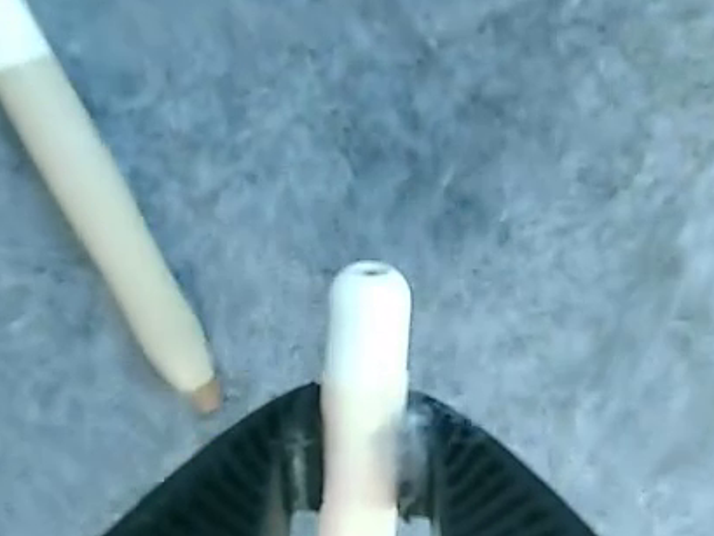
Q1. How far off is the white pen near (365, 365) from whoever took this picture?
a. 19.8 cm
b. 11.5 cm
A1. b. 11.5 cm

Q2. What is the true 3D distance from the white pen near (365, 365) to the beige pen near (58, 137)?
a. 6.4 cm
b. 12.9 cm
c. 26.2 cm
A2. a. 6.4 cm

Q3. How far is the beige pen near (58, 137) from me, looking through this camera?
a. 8.8 cm
b. 20.0 cm
c. 13.3 cm
A3. c. 13.3 cm

